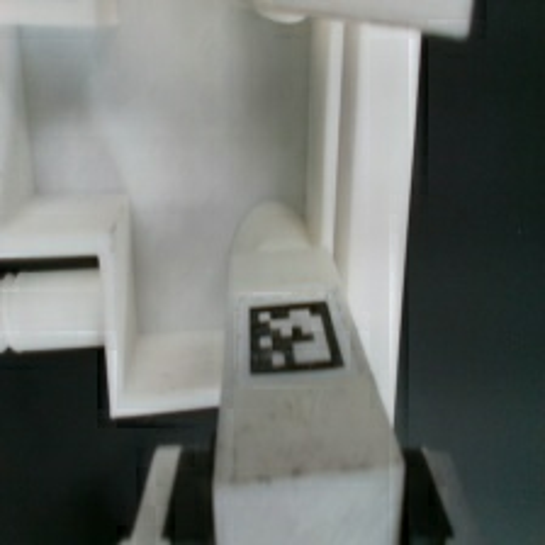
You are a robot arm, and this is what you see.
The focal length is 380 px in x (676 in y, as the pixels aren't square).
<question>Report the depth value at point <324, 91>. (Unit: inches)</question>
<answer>5.2 in or so.</answer>
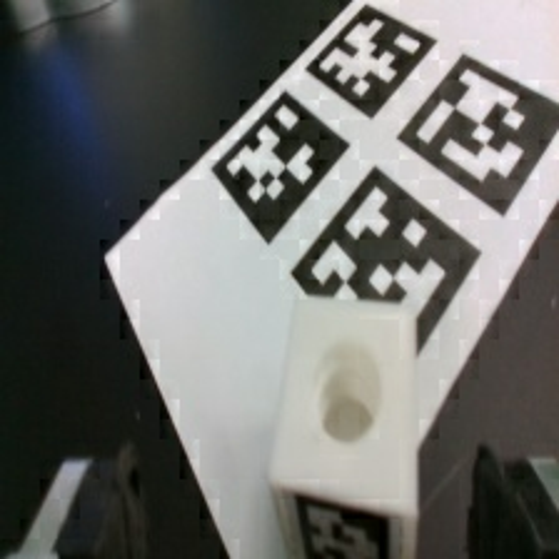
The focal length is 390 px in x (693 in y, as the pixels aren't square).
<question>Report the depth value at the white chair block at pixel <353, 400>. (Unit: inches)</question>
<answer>3.8 in or so.</answer>
